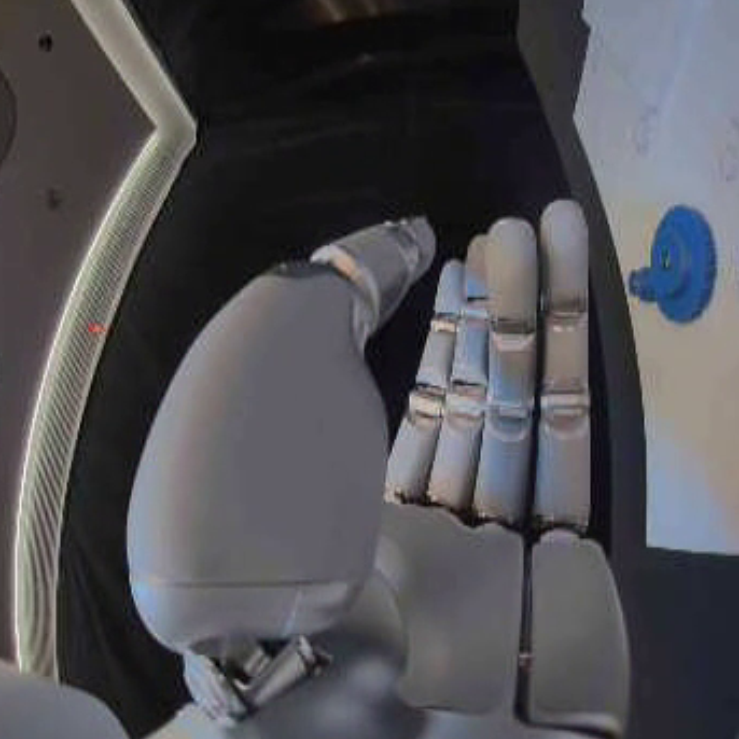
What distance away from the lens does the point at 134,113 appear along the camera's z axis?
3.404ft

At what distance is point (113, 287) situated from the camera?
44.27 inches

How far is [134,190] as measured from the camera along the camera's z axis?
1.138m

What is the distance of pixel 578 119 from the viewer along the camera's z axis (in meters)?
0.236

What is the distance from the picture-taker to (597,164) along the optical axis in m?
0.215

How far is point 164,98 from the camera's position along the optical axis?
3.751 feet
